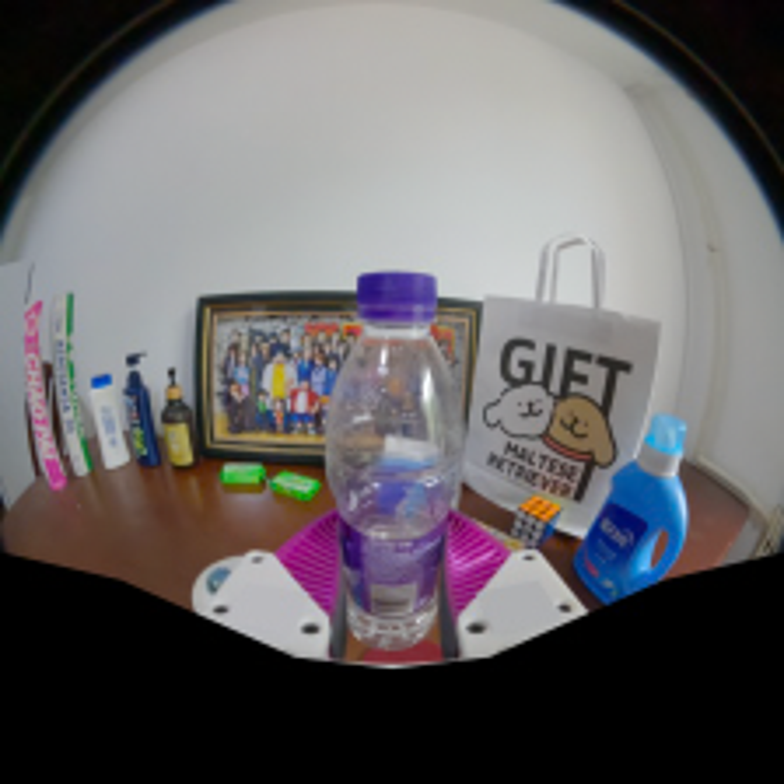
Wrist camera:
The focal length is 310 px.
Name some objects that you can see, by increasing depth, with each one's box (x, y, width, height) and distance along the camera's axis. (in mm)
1. rubik's cube: [511, 497, 49, 53]; 368 mm
2. white gift bag: [462, 234, 196, 302]; 393 mm
3. dark blue pump bottle: [122, 354, 39, 112]; 461 mm
4. amber pump bottle: [161, 368, 39, 101]; 481 mm
5. green small box: [270, 472, 52, 28]; 481 mm
6. green small box: [220, 462, 46, 21]; 494 mm
7. framed group photo: [196, 290, 284, 176]; 574 mm

